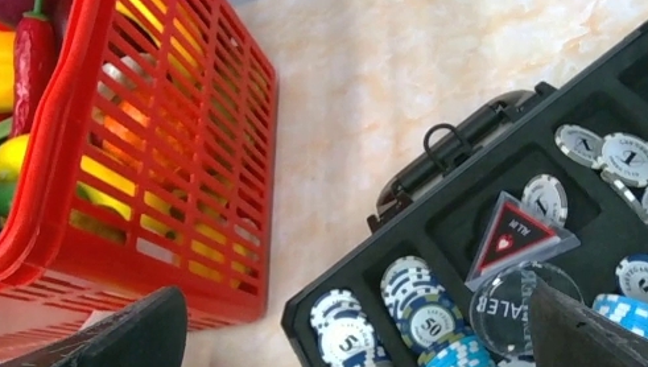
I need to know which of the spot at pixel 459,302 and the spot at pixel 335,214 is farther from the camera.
spot at pixel 335,214
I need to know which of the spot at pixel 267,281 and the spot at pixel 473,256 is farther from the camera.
spot at pixel 267,281
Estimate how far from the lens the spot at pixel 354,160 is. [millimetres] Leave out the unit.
493
